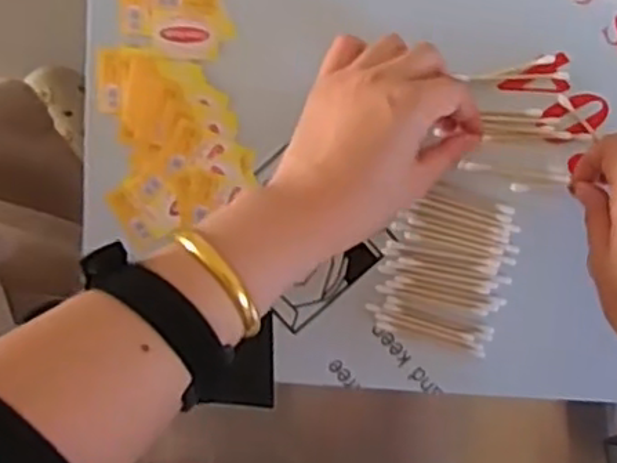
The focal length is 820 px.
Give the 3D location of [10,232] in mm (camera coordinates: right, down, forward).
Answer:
(-188, 2, 564)

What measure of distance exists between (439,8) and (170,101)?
175 mm

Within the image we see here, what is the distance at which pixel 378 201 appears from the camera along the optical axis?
441 mm

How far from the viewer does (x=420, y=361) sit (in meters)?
0.520

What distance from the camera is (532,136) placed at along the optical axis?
1.626 ft

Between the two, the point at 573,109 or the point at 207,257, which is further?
the point at 573,109

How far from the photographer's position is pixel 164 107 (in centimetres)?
52.7

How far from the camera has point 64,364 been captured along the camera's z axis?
35.7 centimetres

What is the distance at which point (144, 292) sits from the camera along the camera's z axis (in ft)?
1.285

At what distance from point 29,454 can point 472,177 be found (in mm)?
286

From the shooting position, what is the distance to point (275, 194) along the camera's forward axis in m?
0.424

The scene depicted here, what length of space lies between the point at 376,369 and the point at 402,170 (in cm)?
14.8

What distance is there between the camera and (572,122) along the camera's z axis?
495 mm

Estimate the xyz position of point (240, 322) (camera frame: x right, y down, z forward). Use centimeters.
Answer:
(-3.1, 4.5, 40.8)

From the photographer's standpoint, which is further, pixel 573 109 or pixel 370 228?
pixel 573 109

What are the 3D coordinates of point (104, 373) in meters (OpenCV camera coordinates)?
(-0.084, 0.060, 0.359)

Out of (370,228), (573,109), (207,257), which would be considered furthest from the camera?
(573,109)

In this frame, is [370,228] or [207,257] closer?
[207,257]

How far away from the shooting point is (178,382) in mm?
388

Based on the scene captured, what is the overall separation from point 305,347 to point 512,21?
24.2 cm

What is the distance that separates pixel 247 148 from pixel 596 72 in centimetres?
22.3

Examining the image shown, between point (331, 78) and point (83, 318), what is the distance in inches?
7.36

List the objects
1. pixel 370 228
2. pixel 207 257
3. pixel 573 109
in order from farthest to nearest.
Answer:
1. pixel 573 109
2. pixel 370 228
3. pixel 207 257
